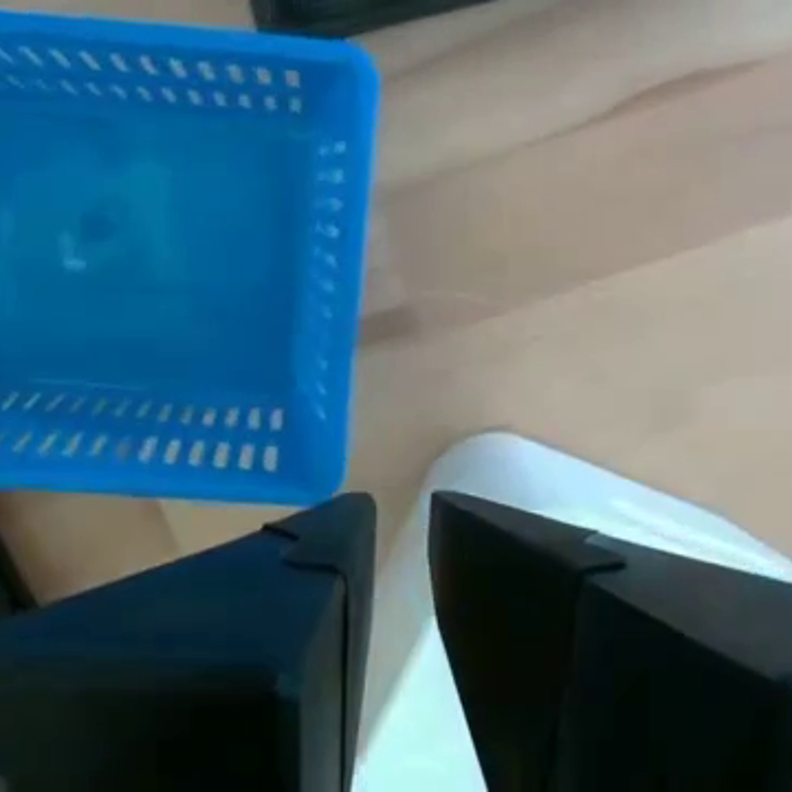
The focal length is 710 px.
(1) Could the gripper sweep through the whole left half of the photo and hit the blue slotted basket at (49, 254)?
Solution: yes
(2) Which direction of camera yaw, left or right, would take the blue slotted basket at (49, 254) farther from the middle of the image?
Solution: right
(3) If you cut the picture in two and binned the half without the part of the white basket at (535, 480), which half, left or right, did you bin?
Solution: left
